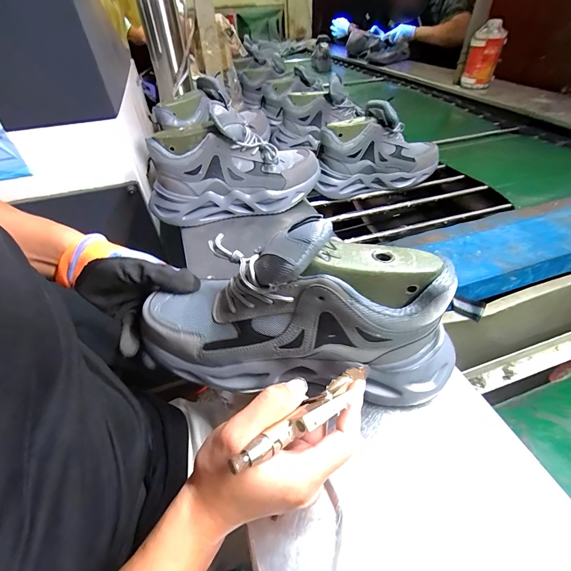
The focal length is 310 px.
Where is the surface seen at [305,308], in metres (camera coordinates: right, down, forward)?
(0.015, 0.018, 0.244)

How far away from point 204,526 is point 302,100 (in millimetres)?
866

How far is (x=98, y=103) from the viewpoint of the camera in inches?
20.64

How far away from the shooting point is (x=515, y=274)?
447 millimetres

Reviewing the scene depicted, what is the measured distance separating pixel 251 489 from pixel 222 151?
46.9 cm

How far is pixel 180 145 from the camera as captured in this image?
49.4cm

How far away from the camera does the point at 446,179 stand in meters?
0.713

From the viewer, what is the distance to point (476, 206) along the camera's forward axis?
651mm

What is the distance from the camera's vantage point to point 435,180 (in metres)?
0.710

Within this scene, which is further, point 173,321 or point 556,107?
point 556,107

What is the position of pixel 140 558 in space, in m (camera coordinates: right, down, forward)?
(-0.087, 0.164, 0.188)

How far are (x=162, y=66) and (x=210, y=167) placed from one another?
2.508 ft

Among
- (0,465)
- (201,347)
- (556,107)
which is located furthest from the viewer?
(556,107)

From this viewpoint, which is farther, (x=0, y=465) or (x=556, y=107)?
(x=556, y=107)

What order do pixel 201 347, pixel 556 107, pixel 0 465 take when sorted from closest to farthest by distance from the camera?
pixel 0 465, pixel 201 347, pixel 556 107

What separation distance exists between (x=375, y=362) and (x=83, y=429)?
0.785ft

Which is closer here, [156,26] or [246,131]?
[246,131]

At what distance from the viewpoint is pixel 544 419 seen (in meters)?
0.296

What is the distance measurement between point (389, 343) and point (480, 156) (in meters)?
0.821

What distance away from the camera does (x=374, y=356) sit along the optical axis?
26.3 cm

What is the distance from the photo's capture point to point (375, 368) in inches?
10.73

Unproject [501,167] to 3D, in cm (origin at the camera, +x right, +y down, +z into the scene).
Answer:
(53.0, -28.9, 76.7)

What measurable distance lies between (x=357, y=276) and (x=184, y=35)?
1135mm
